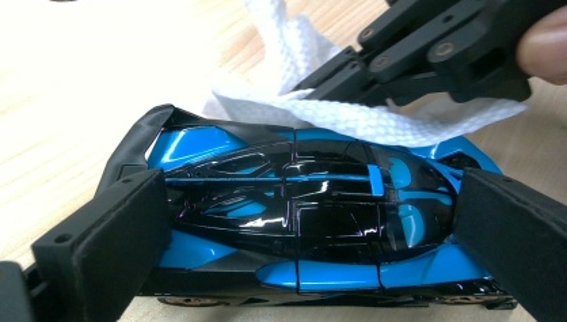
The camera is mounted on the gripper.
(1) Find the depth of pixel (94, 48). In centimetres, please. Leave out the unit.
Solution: 19.1
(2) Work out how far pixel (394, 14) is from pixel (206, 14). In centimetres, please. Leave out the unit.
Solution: 14.5
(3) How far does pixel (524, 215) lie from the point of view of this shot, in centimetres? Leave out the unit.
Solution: 6.4
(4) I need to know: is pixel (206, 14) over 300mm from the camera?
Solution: No.
